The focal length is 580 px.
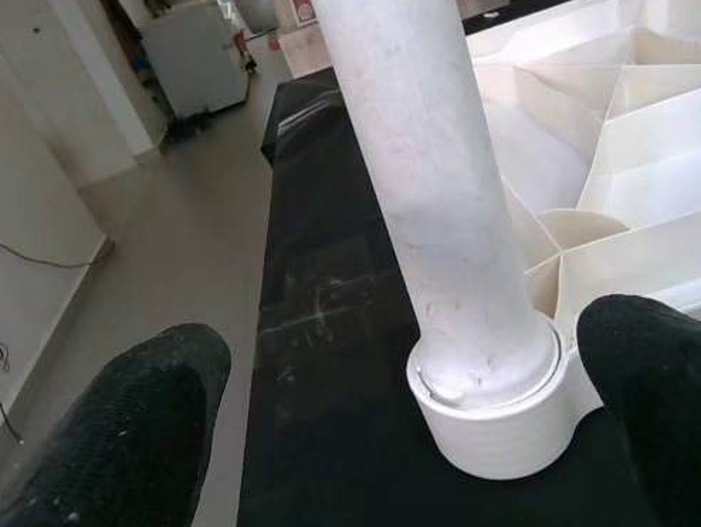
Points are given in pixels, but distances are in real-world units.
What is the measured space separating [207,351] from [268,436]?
0.168m

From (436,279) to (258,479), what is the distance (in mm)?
118

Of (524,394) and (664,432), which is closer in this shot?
(664,432)

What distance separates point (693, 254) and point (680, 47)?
10.12 inches

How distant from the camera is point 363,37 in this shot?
14.3 centimetres

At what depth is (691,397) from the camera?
71 mm

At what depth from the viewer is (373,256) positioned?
13.76 inches

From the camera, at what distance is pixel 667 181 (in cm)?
30.2

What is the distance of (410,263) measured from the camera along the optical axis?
0.587 ft

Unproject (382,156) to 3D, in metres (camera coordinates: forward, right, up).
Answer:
(0.161, 0.009, 0.030)

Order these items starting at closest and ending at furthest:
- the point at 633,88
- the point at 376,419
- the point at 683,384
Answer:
the point at 683,384 → the point at 376,419 → the point at 633,88

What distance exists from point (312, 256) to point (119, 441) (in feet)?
1.000

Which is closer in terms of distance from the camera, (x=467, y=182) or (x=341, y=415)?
(x=467, y=182)

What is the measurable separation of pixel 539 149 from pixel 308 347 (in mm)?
211

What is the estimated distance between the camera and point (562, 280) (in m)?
0.212

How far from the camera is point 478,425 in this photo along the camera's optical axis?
0.614 feet

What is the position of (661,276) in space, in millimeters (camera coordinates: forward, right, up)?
(206, 113, -5)

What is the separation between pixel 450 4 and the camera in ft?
0.476

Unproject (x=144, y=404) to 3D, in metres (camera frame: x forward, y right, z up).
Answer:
(0.075, -0.026, -0.018)

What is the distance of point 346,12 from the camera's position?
0.142m

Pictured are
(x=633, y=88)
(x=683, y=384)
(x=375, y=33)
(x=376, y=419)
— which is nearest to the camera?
(x=683, y=384)

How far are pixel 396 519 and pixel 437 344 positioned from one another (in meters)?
0.063

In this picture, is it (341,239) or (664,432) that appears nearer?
(664,432)
